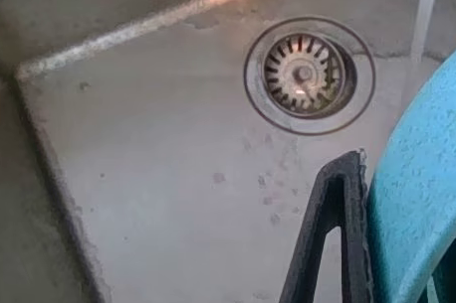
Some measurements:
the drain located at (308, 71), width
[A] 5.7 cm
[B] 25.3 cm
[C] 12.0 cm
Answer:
[C]
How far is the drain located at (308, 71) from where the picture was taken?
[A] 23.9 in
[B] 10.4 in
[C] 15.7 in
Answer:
[A]
